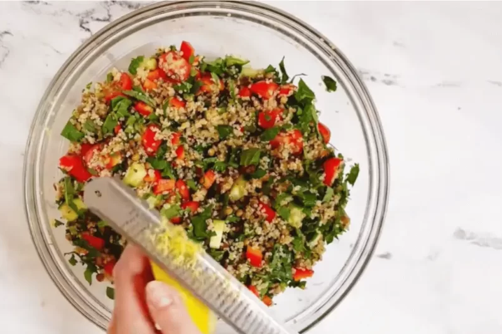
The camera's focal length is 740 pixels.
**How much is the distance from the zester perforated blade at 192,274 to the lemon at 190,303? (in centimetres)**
2.2 cm

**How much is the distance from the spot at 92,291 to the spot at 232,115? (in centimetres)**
20.3 cm

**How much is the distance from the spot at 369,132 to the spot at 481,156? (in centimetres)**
11.3 cm

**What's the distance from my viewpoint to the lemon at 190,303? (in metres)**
0.547 m

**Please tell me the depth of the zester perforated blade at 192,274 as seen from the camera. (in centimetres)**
54.5 cm

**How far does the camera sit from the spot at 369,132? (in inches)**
25.5 in

